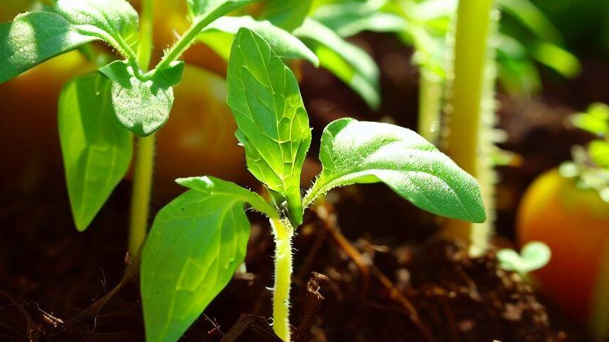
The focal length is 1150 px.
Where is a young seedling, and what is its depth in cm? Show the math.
Pixel: (279, 160)
Endpoints: (143, 278), (396, 126)
Size in the image = √((396 − 143)² + (278 − 126)²) = 295 px
Actual size ≈ 5.6 cm
Depth = focal length × actual size / size in the image = 1150 × 5.6 / 295 = 21.8 cm
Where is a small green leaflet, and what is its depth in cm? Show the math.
Pixel: (268, 118)
Endpoints: (244, 28), (297, 224)
Size in the image = √((297 − 244)² + (224 − 28)²) = 203 px
Actual size ≈ 3.9 cm
Depth = focal length × actual size / size in the image = 1150 × 3.9 / 203 = 22.1 cm
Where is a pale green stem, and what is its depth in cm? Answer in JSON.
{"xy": [143, 144], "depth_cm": 25.3}
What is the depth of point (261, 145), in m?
0.223
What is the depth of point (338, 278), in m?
0.278
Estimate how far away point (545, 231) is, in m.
0.329
